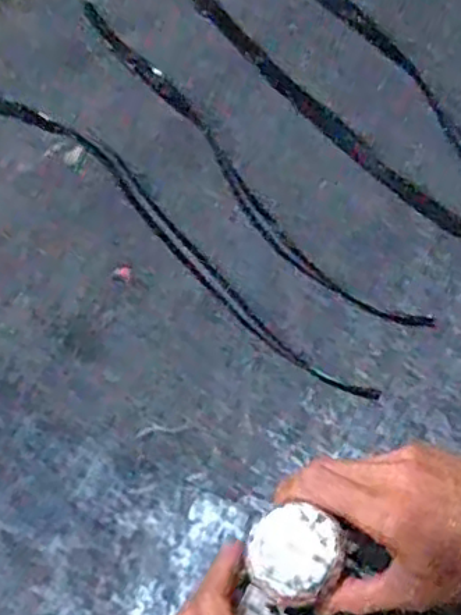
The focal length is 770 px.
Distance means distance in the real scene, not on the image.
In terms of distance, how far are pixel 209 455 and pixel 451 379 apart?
196 mm

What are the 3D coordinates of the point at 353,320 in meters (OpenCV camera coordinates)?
(0.098, 0.011, 0.614)

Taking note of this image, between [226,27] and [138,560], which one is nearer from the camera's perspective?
[138,560]

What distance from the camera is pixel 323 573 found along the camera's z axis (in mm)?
392

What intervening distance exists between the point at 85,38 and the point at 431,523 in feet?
1.883

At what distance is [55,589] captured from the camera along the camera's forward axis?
55.3cm

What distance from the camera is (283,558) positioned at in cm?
39.9

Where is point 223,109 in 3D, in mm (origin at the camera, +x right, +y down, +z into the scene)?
(-6, -181, 712)

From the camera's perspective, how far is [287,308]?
0.626 m

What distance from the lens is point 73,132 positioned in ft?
2.347

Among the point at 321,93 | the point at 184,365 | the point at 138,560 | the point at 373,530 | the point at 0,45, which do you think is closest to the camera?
the point at 373,530

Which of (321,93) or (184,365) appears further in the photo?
(321,93)

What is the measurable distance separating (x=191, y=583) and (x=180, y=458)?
3.61 inches

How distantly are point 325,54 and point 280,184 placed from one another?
14.0cm

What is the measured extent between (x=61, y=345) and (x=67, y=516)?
0.136m

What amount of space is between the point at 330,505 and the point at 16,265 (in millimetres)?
379

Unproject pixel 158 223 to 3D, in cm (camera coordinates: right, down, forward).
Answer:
(-6.1, -7.2, 66.9)

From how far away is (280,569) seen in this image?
0.398 metres

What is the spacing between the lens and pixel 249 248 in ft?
2.140

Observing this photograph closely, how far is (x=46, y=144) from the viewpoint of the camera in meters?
0.719

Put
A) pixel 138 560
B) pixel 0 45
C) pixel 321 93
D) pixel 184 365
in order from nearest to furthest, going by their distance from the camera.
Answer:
pixel 138 560, pixel 184 365, pixel 321 93, pixel 0 45

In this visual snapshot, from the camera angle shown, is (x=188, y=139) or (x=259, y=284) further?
(x=188, y=139)

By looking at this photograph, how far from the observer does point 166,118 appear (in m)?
0.710
